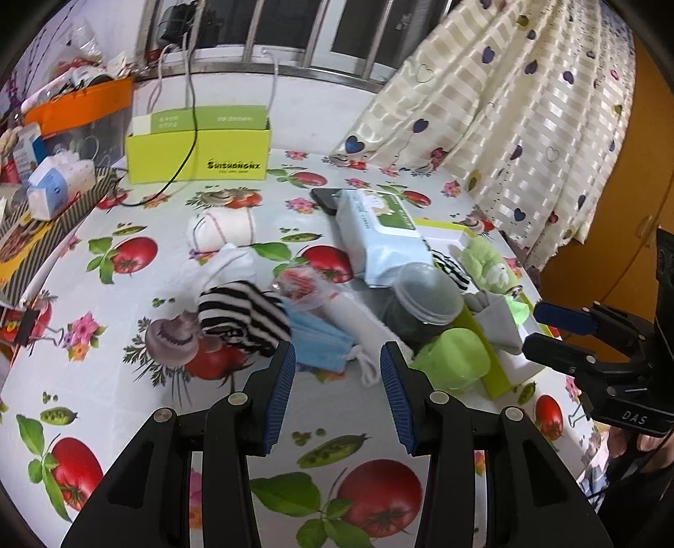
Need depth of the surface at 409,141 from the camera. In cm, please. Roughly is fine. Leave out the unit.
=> 56
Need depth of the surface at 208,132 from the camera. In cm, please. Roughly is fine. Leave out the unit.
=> 34
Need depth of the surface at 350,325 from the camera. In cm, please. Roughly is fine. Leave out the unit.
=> 22
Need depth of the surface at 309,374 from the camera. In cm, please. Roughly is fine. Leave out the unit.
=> 21
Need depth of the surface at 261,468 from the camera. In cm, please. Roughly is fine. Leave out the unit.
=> 14
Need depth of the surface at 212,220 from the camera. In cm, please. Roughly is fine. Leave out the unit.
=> 25
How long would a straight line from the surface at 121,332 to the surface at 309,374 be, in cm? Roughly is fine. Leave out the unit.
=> 18
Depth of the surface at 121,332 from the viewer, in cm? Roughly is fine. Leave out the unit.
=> 18
